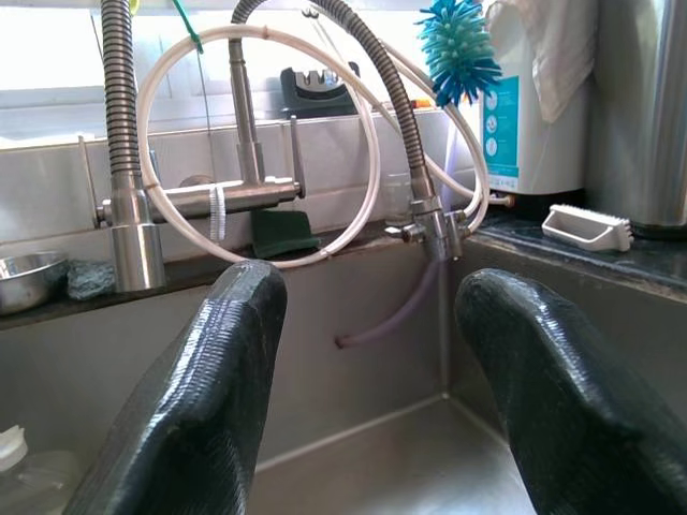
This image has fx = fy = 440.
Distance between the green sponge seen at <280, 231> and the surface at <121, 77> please approximately 24.2 cm
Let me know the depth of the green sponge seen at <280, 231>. approximately 44.9 cm
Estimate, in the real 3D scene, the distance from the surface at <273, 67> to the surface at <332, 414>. approximately 40.2 cm
